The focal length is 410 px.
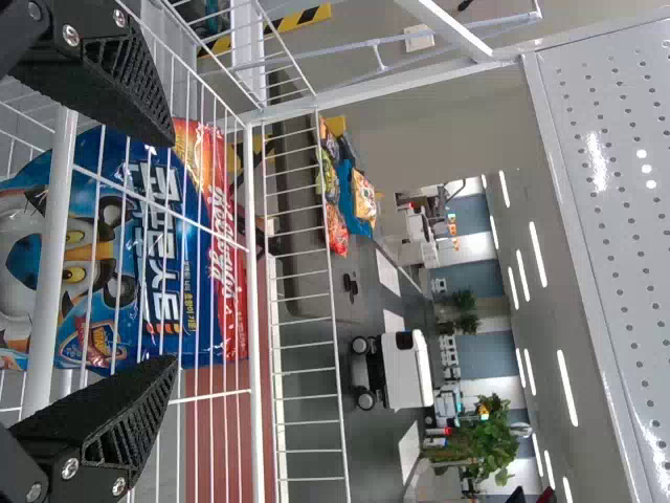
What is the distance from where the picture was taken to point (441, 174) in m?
2.002

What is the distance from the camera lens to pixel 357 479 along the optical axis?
3536mm

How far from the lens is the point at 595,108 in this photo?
41.4 centimetres

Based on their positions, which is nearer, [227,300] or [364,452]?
[227,300]

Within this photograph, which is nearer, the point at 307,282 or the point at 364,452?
the point at 307,282

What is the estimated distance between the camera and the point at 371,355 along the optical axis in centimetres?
412.2

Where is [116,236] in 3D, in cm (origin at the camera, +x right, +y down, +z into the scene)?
(-21.9, -1.3, 40.2)

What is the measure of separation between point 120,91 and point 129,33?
20 mm

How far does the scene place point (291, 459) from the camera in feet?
8.458

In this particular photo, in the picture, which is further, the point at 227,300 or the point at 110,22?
the point at 227,300

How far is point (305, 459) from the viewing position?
2739 millimetres

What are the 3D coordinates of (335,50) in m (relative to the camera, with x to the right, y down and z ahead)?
(-0.015, -0.701, 1.449)

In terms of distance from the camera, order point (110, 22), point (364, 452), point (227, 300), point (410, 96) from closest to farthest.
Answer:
point (110, 22) → point (227, 300) → point (410, 96) → point (364, 452)

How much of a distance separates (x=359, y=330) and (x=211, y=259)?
157.56 inches

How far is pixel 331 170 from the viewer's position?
143.1cm

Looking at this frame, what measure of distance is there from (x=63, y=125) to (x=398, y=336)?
386.8 cm

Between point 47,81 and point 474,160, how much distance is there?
6.453 ft

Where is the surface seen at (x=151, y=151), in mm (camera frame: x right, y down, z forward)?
(-192, -100, 418)

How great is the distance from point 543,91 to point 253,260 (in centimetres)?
37.3

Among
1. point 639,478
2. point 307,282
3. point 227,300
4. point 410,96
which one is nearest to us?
point 639,478

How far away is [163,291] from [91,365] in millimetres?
95

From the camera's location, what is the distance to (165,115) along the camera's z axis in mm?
143

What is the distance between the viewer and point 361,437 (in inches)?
151.33
